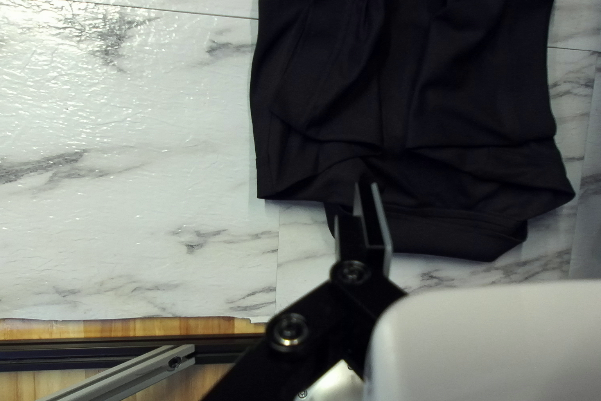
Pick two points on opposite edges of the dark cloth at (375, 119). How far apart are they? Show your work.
Real span ≈ 27.7 cm
Endpoints: (252, 119), (554, 119)
Span in the image = 554 - 252 = 302 px
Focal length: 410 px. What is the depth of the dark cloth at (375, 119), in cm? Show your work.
Depth = focal length × real span / span in the image = 410 × 27.7 / 302 = 37.6 cm
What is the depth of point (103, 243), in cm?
36.5
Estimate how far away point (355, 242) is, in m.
0.123
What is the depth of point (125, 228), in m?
0.366
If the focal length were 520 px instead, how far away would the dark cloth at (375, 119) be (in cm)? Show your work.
Depth = focal length × real span / span in the image = 520 × 27.7 / 302 = 47.7 cm
